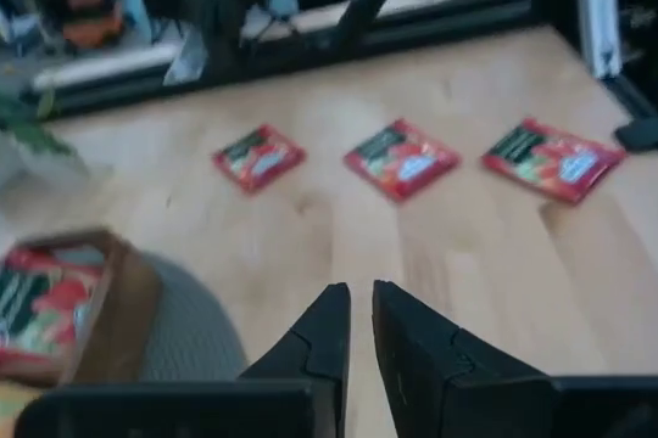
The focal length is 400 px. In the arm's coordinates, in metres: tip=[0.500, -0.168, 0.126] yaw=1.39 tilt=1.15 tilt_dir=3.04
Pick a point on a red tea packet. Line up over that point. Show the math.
Red tea packet: pixel (263, 153)
Spot straight below the gripper: (385, 434)
Gap right in the picture ≈ -0.083 m
Gap up in the picture ≈ 0.240 m
Picture right, in the arm's axes = (cos(yaw), sin(yaw)) = (cos(1.39), sin(1.39)) = (0.180, 0.984)
Picture up, in the arm's axes = (-sin(yaw), cos(yaw)) = (-0.984, 0.180)
Move = gap right × picture right + gap up × picture up = -0.083 × (0.180, 0.984) + 0.240 × (-0.984, 0.180) = (-0.251, -0.038) m
Target = tip + move = (0.500, -0.168) + (-0.251, -0.038) = (0.249, -0.206) m
Distance to move = √((-0.251)² + (-0.038)²) = 0.254 m
Lined up already (within 0.02 m)? 0.254 ≥ 0.02, so no
